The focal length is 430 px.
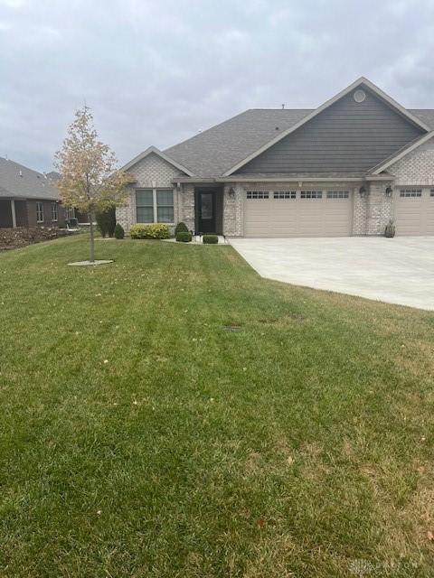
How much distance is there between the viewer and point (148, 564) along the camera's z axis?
208cm

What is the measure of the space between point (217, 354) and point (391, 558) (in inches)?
111

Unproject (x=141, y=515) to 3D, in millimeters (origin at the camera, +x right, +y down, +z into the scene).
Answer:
(-420, 1261, 2383)

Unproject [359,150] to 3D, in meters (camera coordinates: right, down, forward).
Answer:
(7.11, -6.93, 21.38)

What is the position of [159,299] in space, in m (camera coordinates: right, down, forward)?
(-1.01, 0.18, 7.52)

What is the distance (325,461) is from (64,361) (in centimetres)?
290

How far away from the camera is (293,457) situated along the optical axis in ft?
9.47

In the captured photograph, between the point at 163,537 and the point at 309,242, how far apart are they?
56.5ft

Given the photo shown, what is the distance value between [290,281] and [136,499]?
7.62 meters

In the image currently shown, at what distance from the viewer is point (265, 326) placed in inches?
230

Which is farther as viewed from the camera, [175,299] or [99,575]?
[175,299]

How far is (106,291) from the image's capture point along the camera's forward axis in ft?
27.2

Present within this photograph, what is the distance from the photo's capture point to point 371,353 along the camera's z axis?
477cm

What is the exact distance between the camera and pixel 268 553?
2137 mm

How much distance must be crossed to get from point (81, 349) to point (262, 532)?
127 inches

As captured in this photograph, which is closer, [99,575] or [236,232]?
[99,575]

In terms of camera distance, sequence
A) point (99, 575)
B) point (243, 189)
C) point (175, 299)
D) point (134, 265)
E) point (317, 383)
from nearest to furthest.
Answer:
point (99, 575) < point (317, 383) < point (175, 299) < point (134, 265) < point (243, 189)

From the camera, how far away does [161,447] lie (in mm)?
2992

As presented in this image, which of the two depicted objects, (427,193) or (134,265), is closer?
(134,265)

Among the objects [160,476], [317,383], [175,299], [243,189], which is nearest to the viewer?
[160,476]

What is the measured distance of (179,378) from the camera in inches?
161

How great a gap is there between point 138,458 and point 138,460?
2 cm

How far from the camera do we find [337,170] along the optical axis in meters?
21.3
